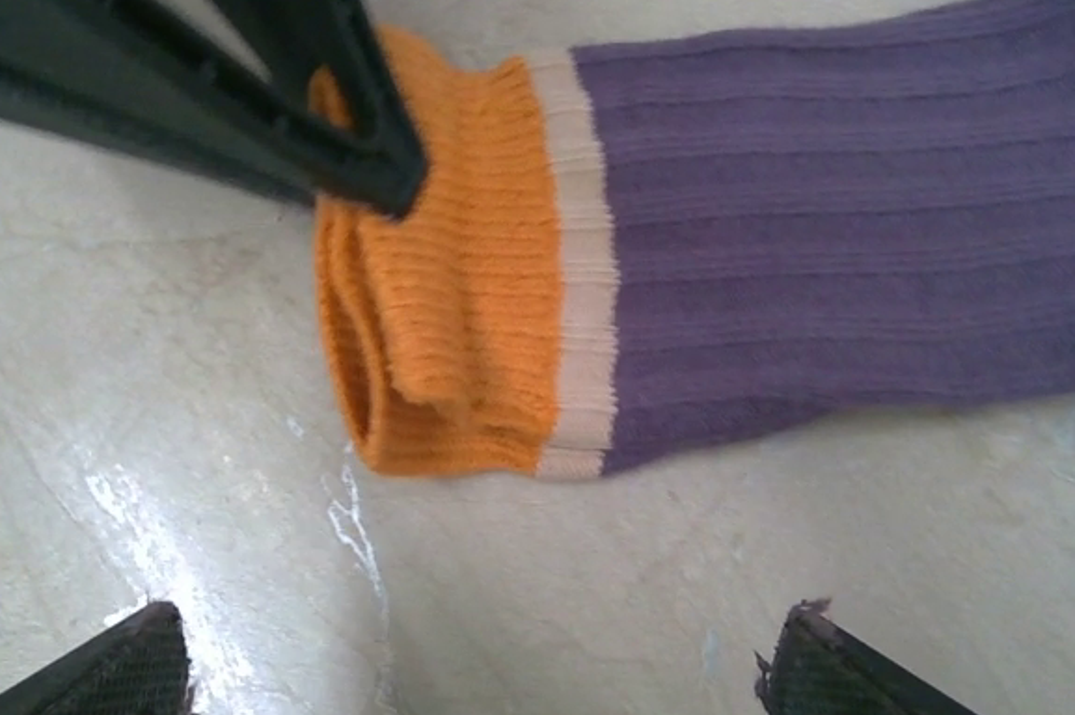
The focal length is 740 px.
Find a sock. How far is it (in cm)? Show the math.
Location: (721, 237)
Opposite edges: (685, 39), (728, 441)
Apparent size = √((728 - 685)² + (441 - 39)²) = 404 px
Real size ≈ 8.6 cm
Depth = focal length · real size / apparent size = 740 · 8.6 / 404 = 15.8 cm
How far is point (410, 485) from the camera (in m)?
0.148
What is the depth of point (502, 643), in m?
0.139
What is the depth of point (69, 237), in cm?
16.7
